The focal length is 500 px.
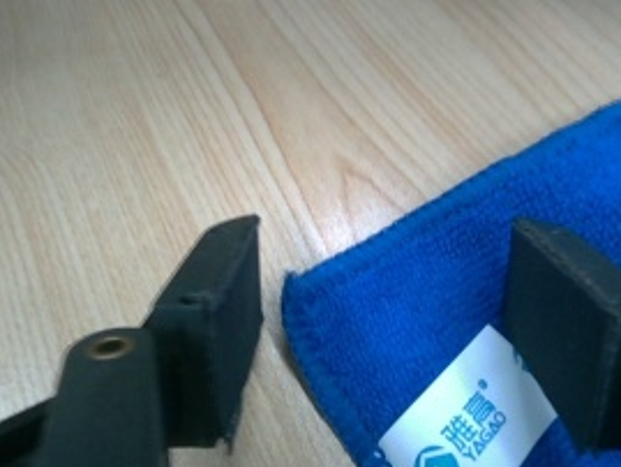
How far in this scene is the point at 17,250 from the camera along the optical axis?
12.2cm

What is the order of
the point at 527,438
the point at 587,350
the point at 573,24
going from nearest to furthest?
1. the point at 587,350
2. the point at 527,438
3. the point at 573,24

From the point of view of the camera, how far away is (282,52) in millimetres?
148

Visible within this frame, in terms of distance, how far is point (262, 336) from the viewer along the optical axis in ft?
0.358

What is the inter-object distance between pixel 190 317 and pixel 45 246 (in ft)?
0.240

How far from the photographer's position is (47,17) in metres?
0.160

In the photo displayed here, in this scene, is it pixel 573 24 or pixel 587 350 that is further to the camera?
pixel 573 24

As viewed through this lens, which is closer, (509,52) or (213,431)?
(213,431)

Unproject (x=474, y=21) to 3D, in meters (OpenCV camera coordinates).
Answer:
(0.051, -0.065, 0.150)

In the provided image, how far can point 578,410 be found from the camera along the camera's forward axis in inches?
2.76

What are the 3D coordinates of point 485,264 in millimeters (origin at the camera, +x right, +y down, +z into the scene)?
(41, 7, 113)

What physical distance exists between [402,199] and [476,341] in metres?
0.038

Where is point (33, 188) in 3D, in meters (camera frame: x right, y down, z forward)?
(-0.069, -0.011, 0.130)

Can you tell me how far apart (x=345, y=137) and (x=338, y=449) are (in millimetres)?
76

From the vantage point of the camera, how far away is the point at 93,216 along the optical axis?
126 millimetres

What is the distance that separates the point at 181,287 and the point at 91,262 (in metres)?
0.057

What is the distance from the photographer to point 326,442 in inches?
3.89

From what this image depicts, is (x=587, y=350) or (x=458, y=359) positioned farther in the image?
(x=458, y=359)

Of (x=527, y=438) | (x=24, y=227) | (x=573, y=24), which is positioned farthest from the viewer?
(x=573, y=24)

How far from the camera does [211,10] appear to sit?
0.158 m

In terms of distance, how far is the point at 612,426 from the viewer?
66mm

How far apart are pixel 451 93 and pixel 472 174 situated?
0.089 ft

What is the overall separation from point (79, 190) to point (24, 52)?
0.186 feet
